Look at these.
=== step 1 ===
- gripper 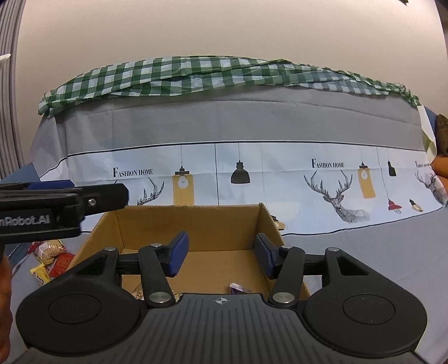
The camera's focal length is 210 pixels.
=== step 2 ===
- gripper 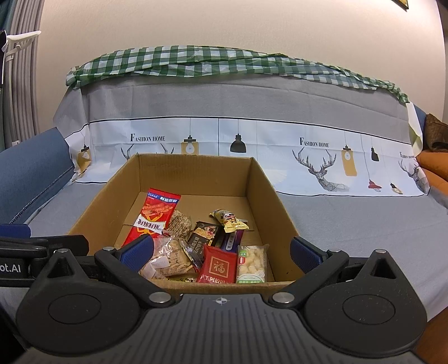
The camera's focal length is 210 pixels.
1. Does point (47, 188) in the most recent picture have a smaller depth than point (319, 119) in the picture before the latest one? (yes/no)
Yes
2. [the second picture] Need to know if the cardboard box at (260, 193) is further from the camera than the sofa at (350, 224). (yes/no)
No
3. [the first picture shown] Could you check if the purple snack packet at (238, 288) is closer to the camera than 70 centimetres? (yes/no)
Yes
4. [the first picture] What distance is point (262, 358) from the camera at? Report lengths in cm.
~3.4 centimetres
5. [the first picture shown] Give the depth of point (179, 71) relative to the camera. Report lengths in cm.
~54.0 centimetres
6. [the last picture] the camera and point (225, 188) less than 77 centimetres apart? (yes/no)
Yes
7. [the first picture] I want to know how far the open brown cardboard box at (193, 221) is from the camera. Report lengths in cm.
~36.0 centimetres
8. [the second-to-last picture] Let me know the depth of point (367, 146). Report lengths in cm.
~63.2 centimetres
